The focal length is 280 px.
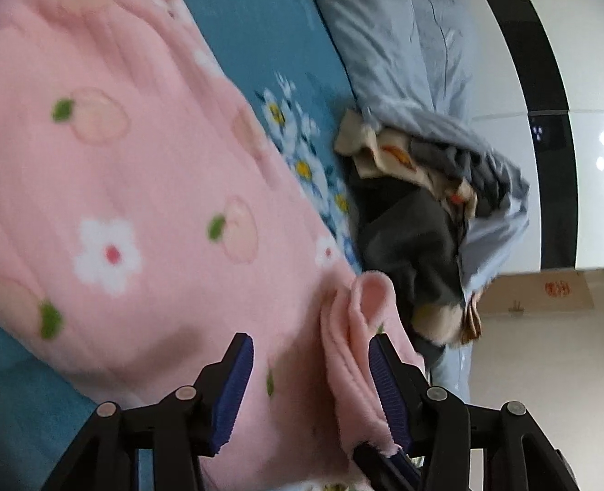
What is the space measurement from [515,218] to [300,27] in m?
0.364

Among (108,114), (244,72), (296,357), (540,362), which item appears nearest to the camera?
(108,114)

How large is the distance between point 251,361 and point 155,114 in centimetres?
13.0

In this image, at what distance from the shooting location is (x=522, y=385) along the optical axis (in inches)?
53.49

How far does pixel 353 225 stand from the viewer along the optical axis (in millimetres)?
321

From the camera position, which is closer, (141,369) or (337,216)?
(141,369)

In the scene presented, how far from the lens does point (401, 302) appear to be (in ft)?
1.147

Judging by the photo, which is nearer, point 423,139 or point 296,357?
point 296,357

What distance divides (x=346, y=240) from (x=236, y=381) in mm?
236

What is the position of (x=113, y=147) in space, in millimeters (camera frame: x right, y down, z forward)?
(-83, -45, 100)

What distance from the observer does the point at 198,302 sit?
0.129 meters

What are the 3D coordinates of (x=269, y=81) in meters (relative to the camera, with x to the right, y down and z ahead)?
(-0.032, -0.160, 0.241)

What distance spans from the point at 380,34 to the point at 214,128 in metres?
0.385

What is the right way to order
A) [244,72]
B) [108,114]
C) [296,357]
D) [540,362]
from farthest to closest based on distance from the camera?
[540,362], [244,72], [296,357], [108,114]

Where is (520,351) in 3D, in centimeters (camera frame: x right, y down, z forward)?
(164.7, 77.0, 153.9)

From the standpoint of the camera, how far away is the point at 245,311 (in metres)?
0.155

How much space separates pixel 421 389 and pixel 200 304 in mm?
105

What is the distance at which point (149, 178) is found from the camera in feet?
0.379

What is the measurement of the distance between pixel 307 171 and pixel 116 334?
220mm

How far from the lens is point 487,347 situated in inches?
68.19

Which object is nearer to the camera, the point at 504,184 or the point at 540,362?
the point at 504,184

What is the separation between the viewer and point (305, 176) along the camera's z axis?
264 mm

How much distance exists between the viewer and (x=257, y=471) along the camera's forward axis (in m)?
0.129
